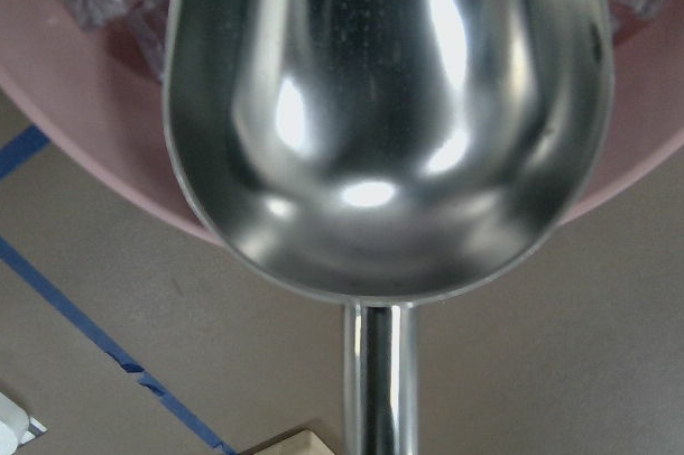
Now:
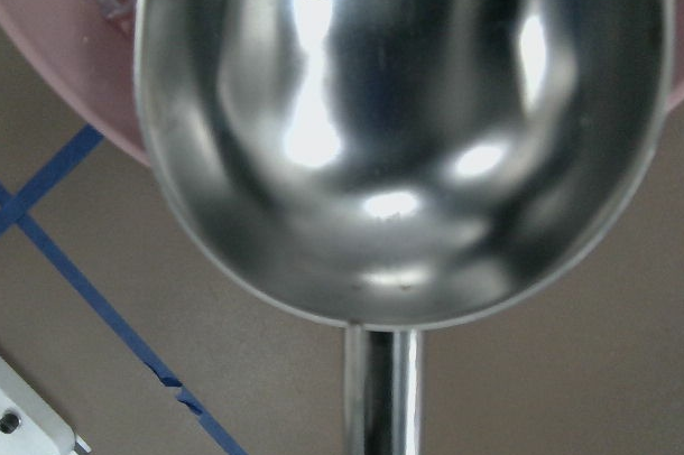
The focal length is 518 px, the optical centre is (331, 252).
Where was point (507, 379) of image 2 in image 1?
[451, 359]
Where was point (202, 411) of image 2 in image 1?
[164, 393]
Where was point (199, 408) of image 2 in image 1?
[161, 390]
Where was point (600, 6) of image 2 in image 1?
moved
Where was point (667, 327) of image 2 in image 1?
[587, 317]
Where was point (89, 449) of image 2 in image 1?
[44, 429]
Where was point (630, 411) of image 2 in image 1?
[550, 382]
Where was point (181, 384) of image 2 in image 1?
[143, 370]
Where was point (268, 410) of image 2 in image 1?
[230, 390]
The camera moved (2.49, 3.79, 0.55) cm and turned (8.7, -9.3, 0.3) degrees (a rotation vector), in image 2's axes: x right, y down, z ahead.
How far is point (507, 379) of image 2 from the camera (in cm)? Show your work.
In image 1: (451, 359)
Lens distortion: small
With the camera's turn undone = (451, 359) rotated by (-8.7, 9.3, -0.3) degrees = (553, 452)
Disparity in y = 452 - 379 = 73 px
Pixels from centre = 452 - 252 = 200 px
Depth = (focal length * move down - pixels from centre * move ahead) / disparity = (518 * 3.79 - 200 * 0.55) / 73 = (1963.22 - 110) / 73 = 1853.22 / 73 = 25.4 cm
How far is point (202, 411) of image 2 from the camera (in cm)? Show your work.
In image 1: (164, 393)
Lens distortion: small
With the camera's turn undone = (164, 393) rotated by (-8.7, 9.3, -0.3) degrees = (248, 475)
Disparity in y = 475 - 411 = 64 px
Pixels from centre = 475 - 252 = 223 px
Depth = (focal length * move down - pixels from centre * move ahead) / disparity = (518 * 3.79 - 223 * 0.55) / 64 = (1963.22 - 122.65) / 64 = 1840.57 / 64 = 28.8 cm
